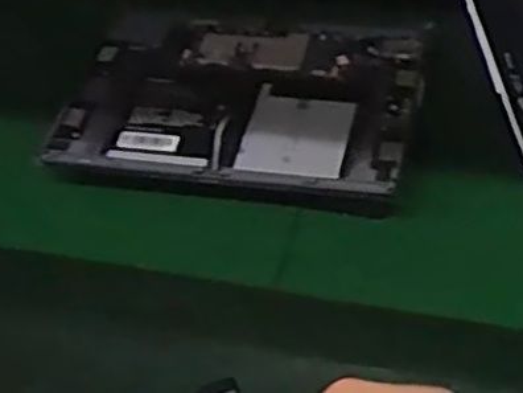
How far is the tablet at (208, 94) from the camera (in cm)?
67.6
